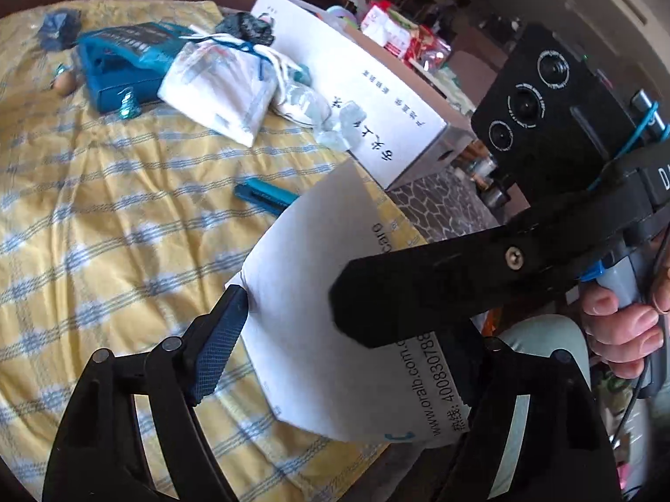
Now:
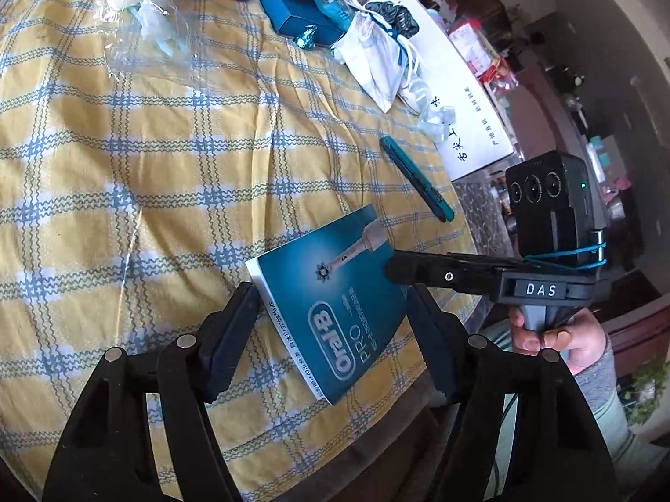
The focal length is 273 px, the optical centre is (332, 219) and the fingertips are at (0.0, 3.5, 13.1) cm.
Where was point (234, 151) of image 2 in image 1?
[41, 288]
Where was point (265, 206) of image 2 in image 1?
[70, 343]
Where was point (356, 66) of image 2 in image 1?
[190, 107]
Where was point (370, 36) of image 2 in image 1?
[193, 66]
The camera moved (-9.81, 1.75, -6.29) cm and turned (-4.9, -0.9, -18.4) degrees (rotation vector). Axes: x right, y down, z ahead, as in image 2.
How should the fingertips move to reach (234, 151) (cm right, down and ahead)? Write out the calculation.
Match in image 1: (41, 288)
Lens distortion: too large to triangulate
Depth ≈ 13.7 cm
Right of the camera ≈ -5.3 cm
Down from the camera ≈ -3.7 cm
Offset = (right, down, depth) − fingertips = (-5.3, -3.7, 13.7) − (0.0, 3.5, 13.1) = (-5.3, -7.2, 0.6) cm
Between the fingers? no
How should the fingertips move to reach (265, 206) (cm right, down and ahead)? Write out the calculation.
Match in image 1: (70, 343)
Lens distortion: too large to triangulate
Depth ≈ 14.1 cm
Right of the camera = (x − centre x) × depth / focal length = (265 − 332) × 14.1 / 273 = -3.5 cm
Down from the camera = (y − centre y) × depth / focal length = (206 − 219) × 14.1 / 273 = -0.7 cm
Offset = (right, down, depth) − fingertips = (-3.5, -0.7, 14.1) − (0.0, 3.5, 13.1) = (-3.5, -4.2, 1.0) cm
Between the fingers? no
